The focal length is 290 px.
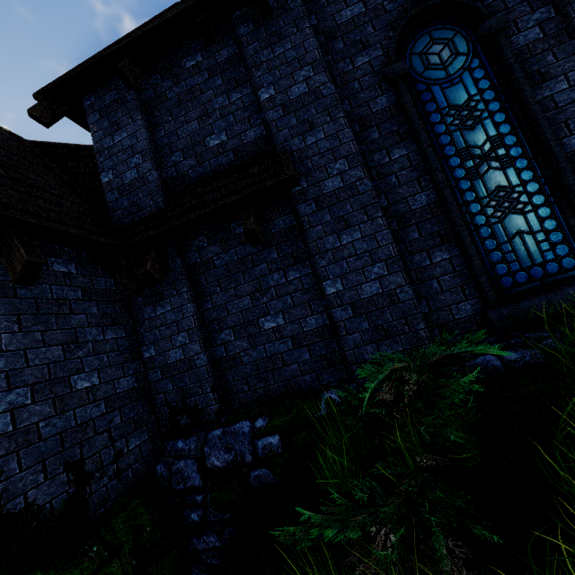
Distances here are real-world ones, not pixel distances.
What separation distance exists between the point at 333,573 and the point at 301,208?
144 inches

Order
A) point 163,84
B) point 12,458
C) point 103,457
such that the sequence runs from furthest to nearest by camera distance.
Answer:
point 163,84 > point 103,457 > point 12,458

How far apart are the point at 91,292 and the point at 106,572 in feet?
10.1

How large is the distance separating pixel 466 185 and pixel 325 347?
110 inches

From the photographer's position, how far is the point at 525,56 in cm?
365

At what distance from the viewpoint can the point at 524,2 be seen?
370 cm

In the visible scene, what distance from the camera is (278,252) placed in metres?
4.17

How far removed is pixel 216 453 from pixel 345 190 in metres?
3.74

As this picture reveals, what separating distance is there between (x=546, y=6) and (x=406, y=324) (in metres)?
4.40

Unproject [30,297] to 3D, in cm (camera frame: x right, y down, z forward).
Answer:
(-287, 12, 321)

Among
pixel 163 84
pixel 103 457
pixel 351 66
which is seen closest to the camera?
pixel 103 457

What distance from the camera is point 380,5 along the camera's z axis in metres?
4.11

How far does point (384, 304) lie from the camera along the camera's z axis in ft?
11.8

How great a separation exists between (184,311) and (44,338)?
1.58 m

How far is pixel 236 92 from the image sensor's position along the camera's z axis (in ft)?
14.8

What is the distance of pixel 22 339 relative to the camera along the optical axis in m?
3.00

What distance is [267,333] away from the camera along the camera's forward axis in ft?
13.5

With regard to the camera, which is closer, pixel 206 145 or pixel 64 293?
pixel 64 293

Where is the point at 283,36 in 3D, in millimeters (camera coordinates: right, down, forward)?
(-59, -3651, 4180)

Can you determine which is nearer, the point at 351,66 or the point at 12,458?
the point at 12,458

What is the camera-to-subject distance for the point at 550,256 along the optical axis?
3.44 metres

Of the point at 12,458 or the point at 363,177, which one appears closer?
the point at 12,458

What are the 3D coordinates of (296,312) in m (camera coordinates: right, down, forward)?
(0.13, 0.35, 4.04)
